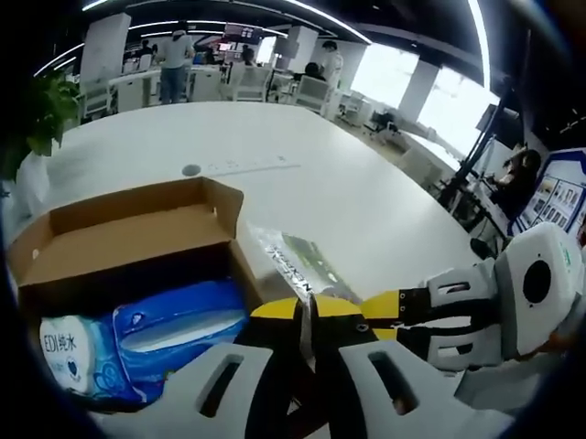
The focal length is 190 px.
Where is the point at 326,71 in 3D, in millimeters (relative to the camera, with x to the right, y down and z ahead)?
(409, -2254, 2505)

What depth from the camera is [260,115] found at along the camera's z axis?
2.207ft

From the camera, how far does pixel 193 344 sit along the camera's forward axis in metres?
0.097

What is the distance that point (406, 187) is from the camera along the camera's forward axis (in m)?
0.561

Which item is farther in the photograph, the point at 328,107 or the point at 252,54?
the point at 328,107

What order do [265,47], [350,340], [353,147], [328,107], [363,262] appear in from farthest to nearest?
[265,47] → [328,107] → [353,147] → [363,262] → [350,340]

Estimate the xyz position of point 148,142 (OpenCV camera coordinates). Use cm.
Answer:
(-39.4, -18.1, 36.3)

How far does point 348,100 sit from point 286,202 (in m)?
4.523

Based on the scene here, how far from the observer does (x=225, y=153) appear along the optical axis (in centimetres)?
40.6

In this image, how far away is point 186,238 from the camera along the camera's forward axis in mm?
145

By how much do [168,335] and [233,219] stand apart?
4.34 inches

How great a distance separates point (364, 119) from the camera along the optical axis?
4068 millimetres

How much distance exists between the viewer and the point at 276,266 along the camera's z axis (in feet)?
0.423

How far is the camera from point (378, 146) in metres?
3.628

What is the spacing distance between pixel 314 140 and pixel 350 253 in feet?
1.455

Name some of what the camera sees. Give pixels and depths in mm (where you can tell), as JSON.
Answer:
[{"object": "blue tissue pack", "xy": [165, 334], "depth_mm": 93}, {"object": "round white table", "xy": [320, 174], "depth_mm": 450}, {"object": "open cardboard shoe box", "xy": [137, 230], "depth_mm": 171}, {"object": "potted plant", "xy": [41, 105]}]

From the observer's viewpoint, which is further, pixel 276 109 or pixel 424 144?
pixel 424 144

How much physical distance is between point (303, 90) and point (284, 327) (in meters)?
3.065
